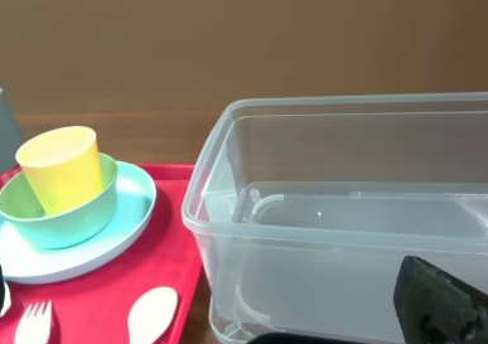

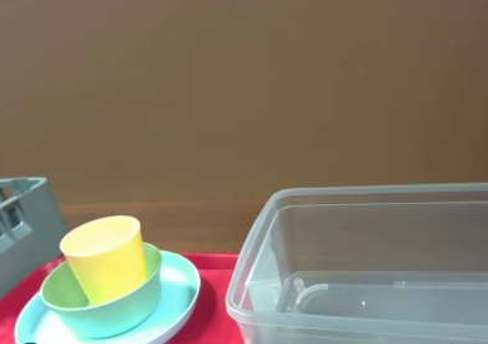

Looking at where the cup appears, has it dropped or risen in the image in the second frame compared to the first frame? Dropped
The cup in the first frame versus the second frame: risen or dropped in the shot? Risen
